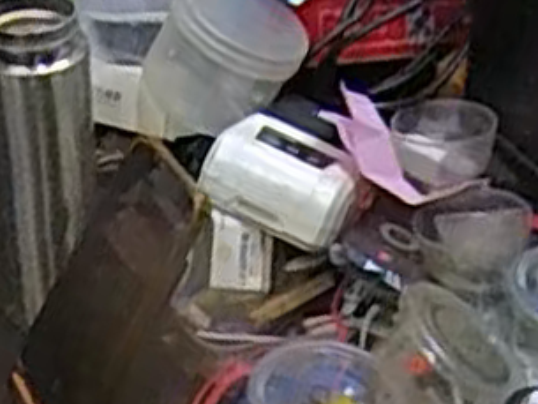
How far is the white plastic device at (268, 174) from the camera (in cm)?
65.7
